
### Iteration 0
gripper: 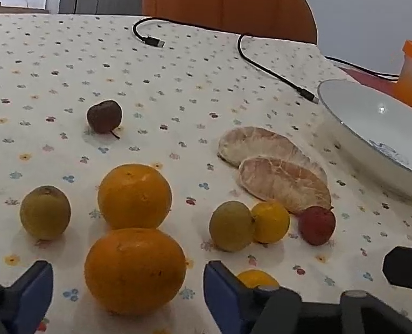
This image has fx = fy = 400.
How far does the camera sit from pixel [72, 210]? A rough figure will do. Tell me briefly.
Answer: The z-distance from the camera to pixel [72, 210] is 21 cm.

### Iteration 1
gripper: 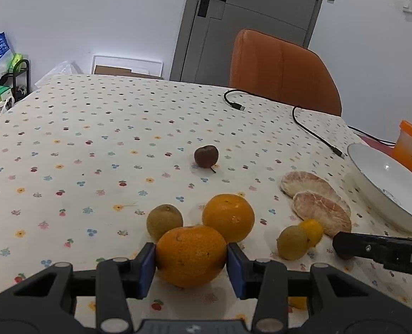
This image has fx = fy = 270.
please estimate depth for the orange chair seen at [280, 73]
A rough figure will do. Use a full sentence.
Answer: From where the picture was taken, the orange chair seen at [280, 73] is about 74 cm away.
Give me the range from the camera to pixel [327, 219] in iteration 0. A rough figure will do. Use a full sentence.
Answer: Looking through the camera, pixel [327, 219] in iteration 0 is about 24 cm away.
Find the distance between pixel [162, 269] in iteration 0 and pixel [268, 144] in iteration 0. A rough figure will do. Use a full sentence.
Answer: The direct distance between pixel [162, 269] in iteration 0 and pixel [268, 144] in iteration 0 works out to 17 cm.
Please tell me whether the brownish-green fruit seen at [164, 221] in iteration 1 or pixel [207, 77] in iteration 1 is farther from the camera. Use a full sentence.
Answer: Between the brownish-green fruit seen at [164, 221] in iteration 1 and pixel [207, 77] in iteration 1, the object deeper in the scene is pixel [207, 77] in iteration 1.
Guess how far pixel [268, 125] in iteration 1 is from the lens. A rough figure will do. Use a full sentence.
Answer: The z-distance from the camera to pixel [268, 125] in iteration 1 is 44 cm.
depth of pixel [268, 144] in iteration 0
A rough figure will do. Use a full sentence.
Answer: Pixel [268, 144] in iteration 0 appears at a camera distance of 30 cm.
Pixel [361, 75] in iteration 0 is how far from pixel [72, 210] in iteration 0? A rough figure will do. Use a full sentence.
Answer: As the crow flies, pixel [72, 210] in iteration 0 to pixel [361, 75] in iteration 0 is 62 cm.
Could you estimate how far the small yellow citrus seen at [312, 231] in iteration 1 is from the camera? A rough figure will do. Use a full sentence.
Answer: The small yellow citrus seen at [312, 231] in iteration 1 is at a depth of 20 cm.
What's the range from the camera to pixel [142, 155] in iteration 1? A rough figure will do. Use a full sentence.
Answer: Relative to the camera, pixel [142, 155] in iteration 1 sits at a depth of 27 cm.
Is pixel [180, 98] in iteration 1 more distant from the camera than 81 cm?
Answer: no
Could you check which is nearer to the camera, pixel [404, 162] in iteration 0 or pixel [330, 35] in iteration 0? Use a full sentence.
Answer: Weighing pixel [404, 162] in iteration 0 against pixel [330, 35] in iteration 0 for camera distance, the nearer is pixel [404, 162] in iteration 0.
